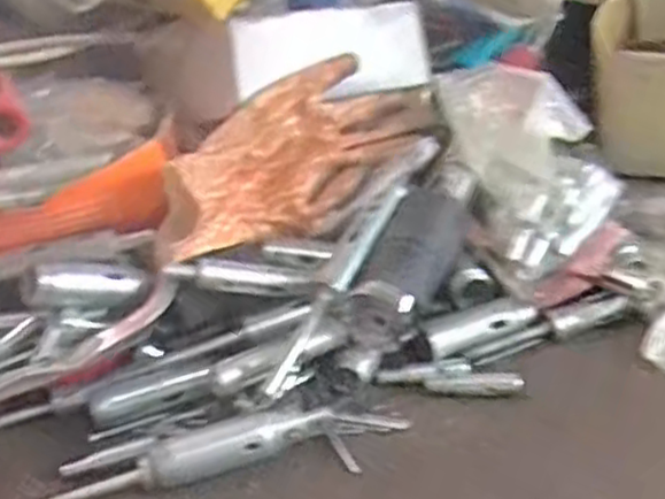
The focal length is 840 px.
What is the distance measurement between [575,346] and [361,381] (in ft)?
0.43

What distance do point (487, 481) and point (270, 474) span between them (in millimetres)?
112

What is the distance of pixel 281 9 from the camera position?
57.4 centimetres

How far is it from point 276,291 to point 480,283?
0.12 m

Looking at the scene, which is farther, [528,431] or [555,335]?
[555,335]

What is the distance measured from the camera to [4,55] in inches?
22.81

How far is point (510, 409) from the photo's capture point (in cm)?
46.6

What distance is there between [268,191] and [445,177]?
11.7cm

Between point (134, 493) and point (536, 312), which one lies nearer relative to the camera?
point (134, 493)

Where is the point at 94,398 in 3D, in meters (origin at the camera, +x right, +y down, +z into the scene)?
(-0.134, 0.084, 0.472)

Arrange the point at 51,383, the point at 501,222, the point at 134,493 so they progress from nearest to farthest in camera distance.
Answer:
the point at 134,493 → the point at 51,383 → the point at 501,222

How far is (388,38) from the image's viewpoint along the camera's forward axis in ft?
2.06

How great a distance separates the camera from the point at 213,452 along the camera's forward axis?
0.43 metres

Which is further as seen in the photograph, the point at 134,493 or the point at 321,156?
the point at 321,156

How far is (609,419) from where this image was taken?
1.499 ft

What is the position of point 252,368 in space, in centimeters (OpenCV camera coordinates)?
(-4.3, 6.4, 45.1)

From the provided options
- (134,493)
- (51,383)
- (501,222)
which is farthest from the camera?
(501,222)

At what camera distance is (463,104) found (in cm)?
56.0

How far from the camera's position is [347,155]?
0.55 meters

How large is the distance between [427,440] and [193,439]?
124 mm

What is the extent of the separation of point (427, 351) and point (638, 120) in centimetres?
26.9

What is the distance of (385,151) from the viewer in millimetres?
559

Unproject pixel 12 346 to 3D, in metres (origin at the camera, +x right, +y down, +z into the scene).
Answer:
(-0.182, 0.055, 0.476)
